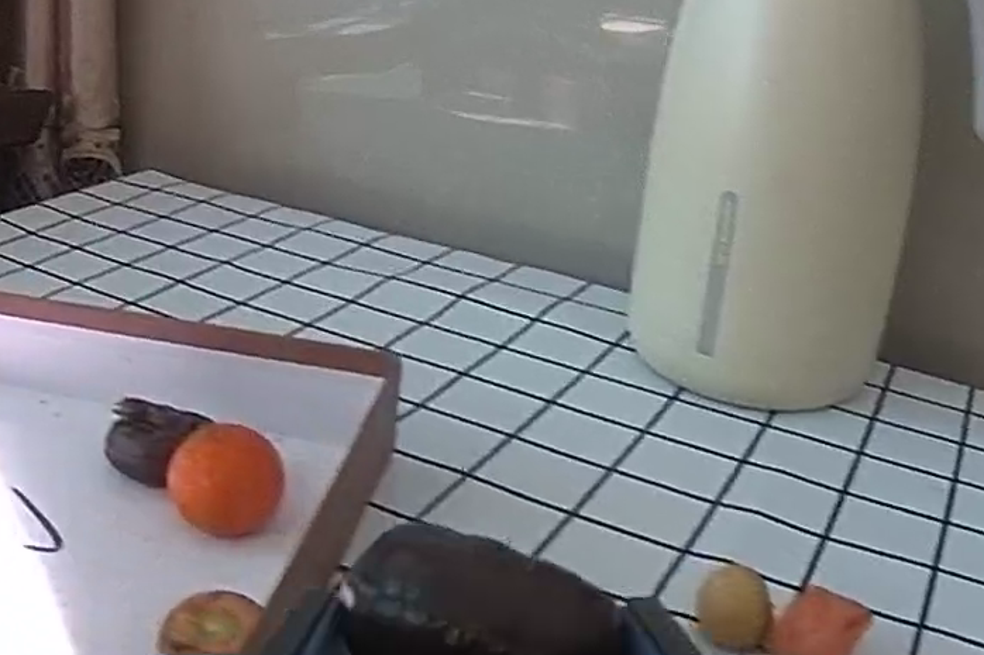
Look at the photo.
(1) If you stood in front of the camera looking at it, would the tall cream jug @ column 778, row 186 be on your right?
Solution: no
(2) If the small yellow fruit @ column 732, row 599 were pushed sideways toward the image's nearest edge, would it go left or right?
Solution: right
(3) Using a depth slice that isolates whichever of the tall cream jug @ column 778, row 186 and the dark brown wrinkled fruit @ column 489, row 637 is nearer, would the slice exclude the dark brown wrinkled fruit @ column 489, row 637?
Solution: no
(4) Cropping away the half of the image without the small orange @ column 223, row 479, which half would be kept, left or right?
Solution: left
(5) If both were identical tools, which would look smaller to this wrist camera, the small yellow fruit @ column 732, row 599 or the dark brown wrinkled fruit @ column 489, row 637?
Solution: the small yellow fruit
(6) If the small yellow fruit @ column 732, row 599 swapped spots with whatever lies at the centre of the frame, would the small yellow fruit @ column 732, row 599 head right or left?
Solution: left
